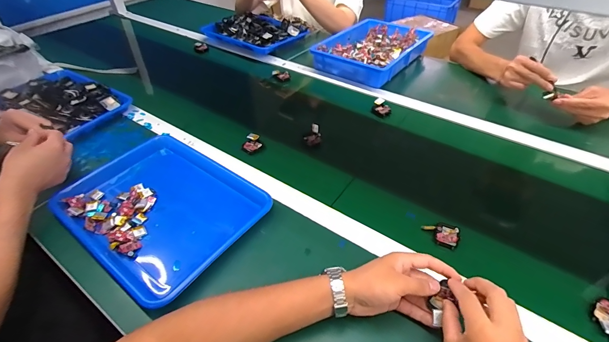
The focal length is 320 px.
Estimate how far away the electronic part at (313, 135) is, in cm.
73.0
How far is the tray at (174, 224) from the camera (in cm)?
59.0
